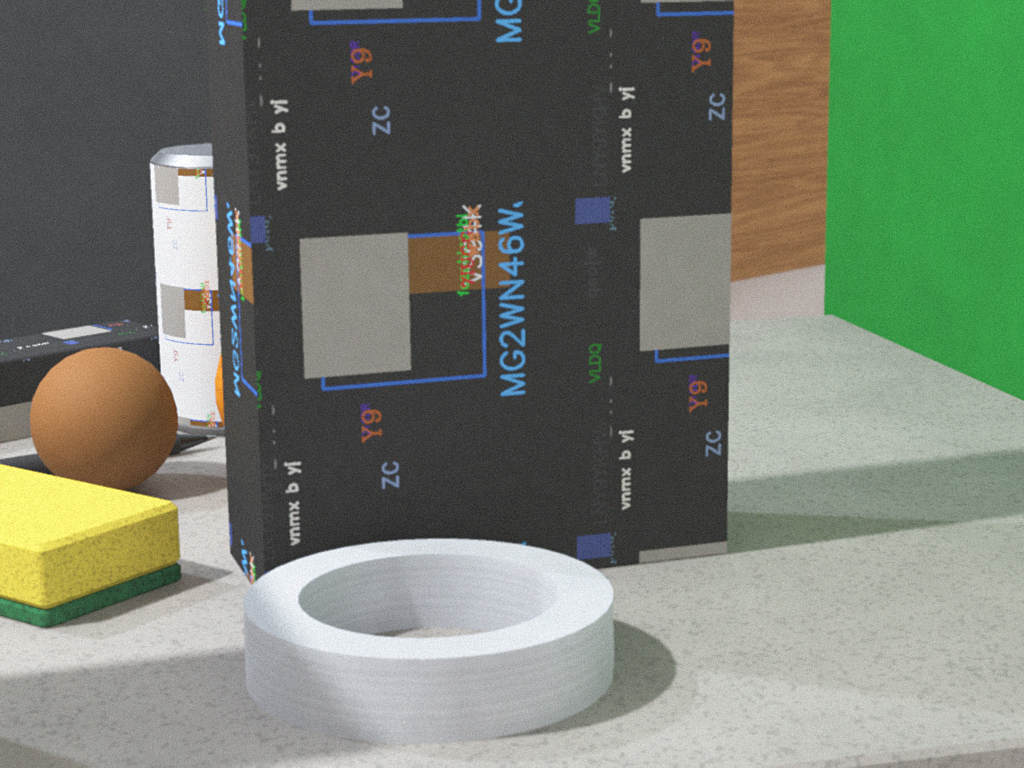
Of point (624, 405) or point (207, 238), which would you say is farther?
point (207, 238)

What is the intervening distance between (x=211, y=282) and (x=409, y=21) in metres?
0.26

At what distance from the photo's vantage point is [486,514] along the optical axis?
2.140 feet

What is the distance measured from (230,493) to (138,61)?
0.73 metres

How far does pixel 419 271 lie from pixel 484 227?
25mm

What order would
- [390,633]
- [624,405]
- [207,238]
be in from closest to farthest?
1. [390,633]
2. [624,405]
3. [207,238]

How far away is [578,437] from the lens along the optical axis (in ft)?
2.16

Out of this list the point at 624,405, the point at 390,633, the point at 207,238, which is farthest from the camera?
the point at 207,238

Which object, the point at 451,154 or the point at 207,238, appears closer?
the point at 451,154

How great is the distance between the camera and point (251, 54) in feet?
1.96

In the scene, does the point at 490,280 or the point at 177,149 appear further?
the point at 177,149

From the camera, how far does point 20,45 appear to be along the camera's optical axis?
1.32 meters

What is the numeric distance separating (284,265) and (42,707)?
6.05 inches

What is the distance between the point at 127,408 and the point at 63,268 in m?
0.65

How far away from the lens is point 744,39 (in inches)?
213.04

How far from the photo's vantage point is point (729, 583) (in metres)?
0.65

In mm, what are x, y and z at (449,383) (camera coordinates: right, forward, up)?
(-20, 638, 0)

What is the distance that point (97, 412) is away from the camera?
0.74 metres

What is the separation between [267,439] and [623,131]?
0.499ft

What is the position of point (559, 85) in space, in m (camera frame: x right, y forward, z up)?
(0.015, 0.630, 0.095)

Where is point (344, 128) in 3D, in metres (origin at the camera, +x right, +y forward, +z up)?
(-0.052, 0.610, 0.079)

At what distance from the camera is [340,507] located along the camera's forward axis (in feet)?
2.08

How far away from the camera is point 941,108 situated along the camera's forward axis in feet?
3.18
